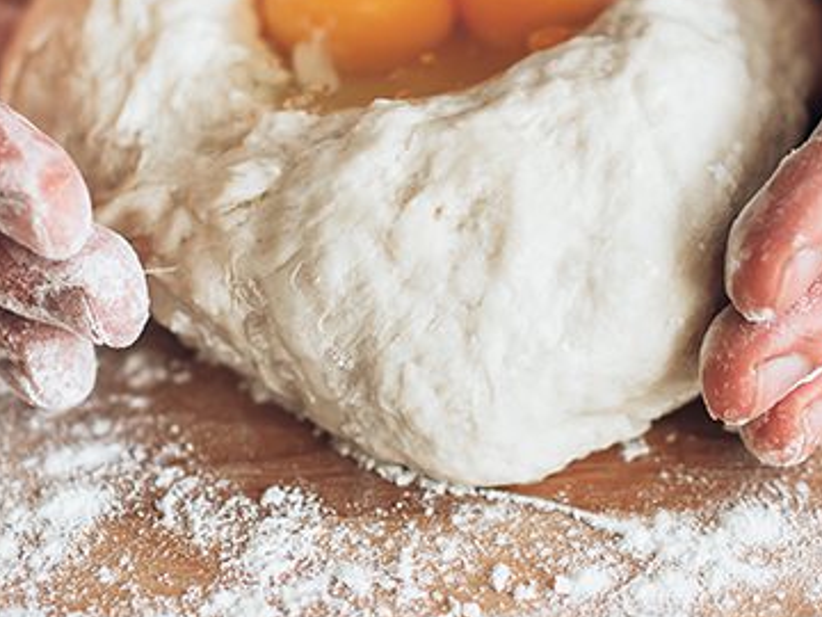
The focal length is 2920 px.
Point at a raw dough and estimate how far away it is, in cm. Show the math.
Position in the image: (453, 195)
Edges: (1, 85), (747, 195)
Apparent size = √((747 − 1)² + (195 − 85)²) = 754 px
Physical size ≈ 15.0 cm
Distance = focal length × physical size ÷ apparent size = 2920 × 15.0 ÷ 754 = 58.1 cm
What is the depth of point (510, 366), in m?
0.559
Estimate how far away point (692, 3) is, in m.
0.608
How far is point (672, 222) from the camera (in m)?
0.569
